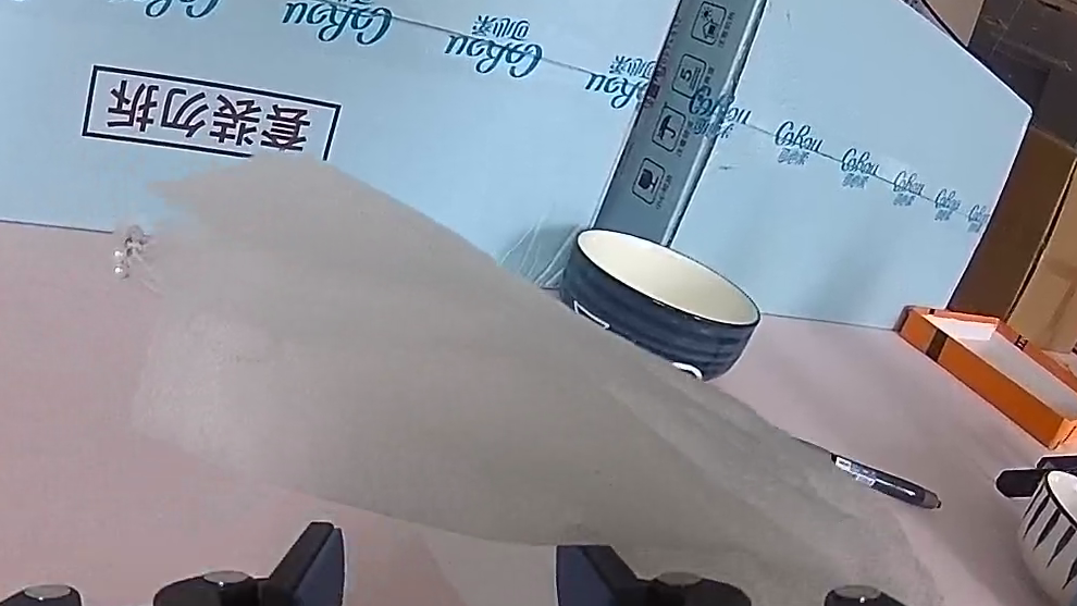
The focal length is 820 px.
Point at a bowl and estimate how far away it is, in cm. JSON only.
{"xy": [712, 325], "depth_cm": 40.3}
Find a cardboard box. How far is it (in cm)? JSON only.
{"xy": [1043, 262], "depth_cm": 87.0}
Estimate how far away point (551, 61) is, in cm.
43.2
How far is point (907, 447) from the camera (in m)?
0.484
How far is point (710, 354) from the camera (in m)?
0.418
